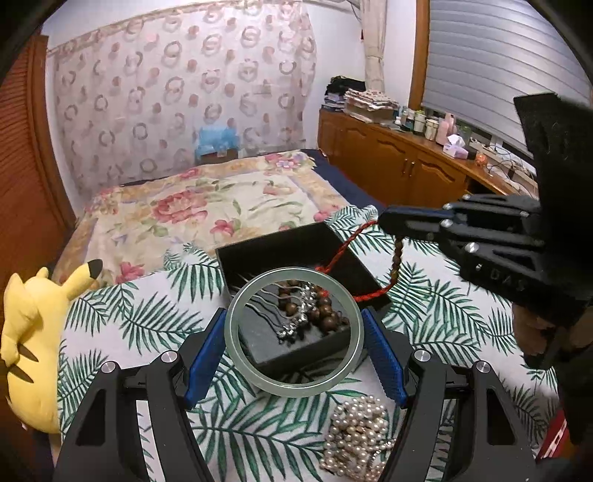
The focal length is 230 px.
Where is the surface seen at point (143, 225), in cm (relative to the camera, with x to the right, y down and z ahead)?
(-63.6, -11.3, 79.6)

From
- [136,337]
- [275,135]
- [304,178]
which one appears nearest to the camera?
[136,337]

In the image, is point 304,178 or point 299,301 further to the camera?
point 304,178

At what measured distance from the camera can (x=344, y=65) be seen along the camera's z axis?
159.9 centimetres

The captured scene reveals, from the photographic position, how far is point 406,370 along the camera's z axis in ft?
0.221

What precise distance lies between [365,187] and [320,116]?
0.885m

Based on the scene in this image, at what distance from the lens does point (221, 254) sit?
223mm

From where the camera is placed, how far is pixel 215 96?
1.447 m

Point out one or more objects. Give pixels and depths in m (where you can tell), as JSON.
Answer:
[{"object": "pale green jade bangle", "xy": [237, 341]}, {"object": "yellow plush toy", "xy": [33, 334]}, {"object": "black jewelry box", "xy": [282, 245], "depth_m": 0.253}, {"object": "pearl necklace", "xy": [360, 434]}, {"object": "palm-leaf cloth", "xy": [141, 326], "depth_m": 0.205}, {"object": "cord", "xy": [343, 248]}]

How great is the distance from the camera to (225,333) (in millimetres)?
103

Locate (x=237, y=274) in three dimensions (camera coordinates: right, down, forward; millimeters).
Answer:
(-66, 24, 247)

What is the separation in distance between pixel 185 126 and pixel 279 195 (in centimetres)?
123.7

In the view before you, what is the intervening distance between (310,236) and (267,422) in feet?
0.657

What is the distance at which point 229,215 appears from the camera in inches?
33.80

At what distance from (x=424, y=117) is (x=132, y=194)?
1980mm

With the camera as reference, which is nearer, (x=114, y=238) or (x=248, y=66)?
(x=114, y=238)

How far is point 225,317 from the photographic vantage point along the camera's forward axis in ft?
0.356

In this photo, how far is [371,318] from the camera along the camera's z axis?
103 millimetres
